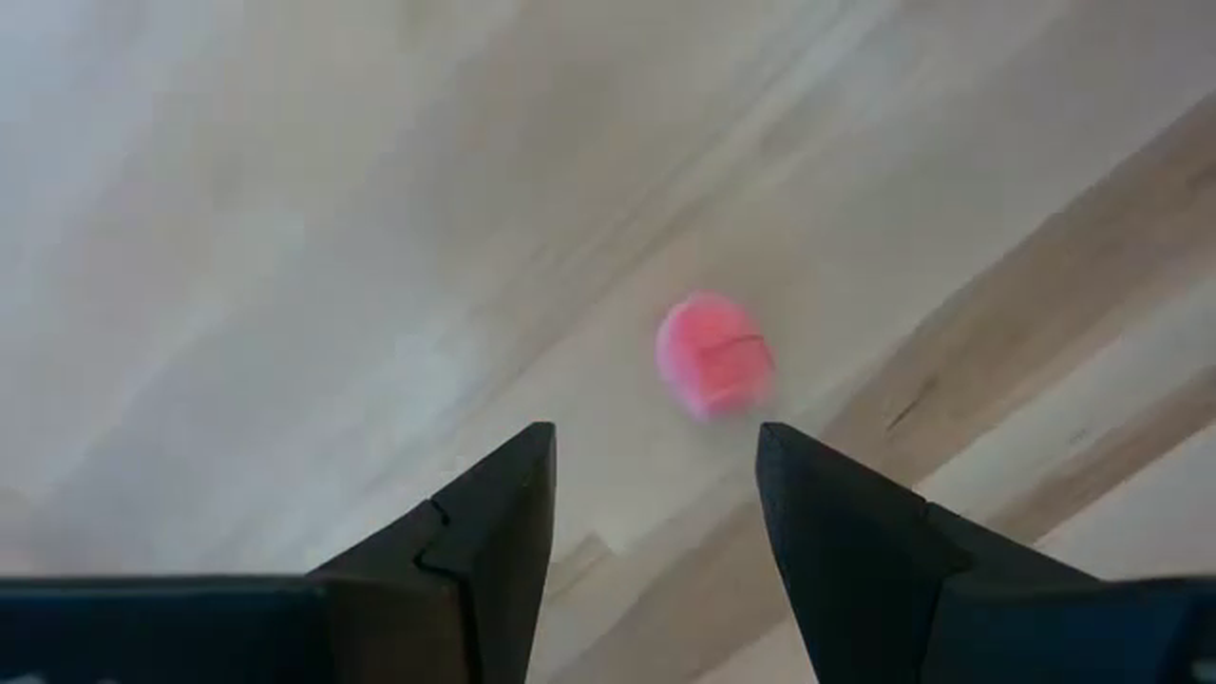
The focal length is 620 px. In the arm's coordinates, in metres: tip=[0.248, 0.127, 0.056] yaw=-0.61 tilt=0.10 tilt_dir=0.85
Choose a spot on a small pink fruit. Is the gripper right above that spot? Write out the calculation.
Small pink fruit: at (713, 356)
Going straight down, the gripper lands at: (643, 340)
Gap right in the image ≈ 0.020 m
Gap up in the image ≈ -0.003 m
Image right, in the arm's axes = (cos(yaw), sin(yaw)) = (cos(-0.61), sin(-0.61)) = (0.820, -0.573)
Image up, in the arm's axes = (-sin(yaw), cos(yaw)) = (0.573, 0.820)
Move = gap right × image right + gap up × image up = 0.020 × (0.820, -0.573) + (-0.003) × (0.573, 0.820) = (0.015, -0.014) m
New position = tip + move = (0.248, 0.127) + (0.015, -0.014) = (0.263, 0.113) m
Length of the move = √(0.015² + (-0.014)²) = 0.021 m
Lined up (within 0.02 m)? 0.021 ≥ 0.02, so no
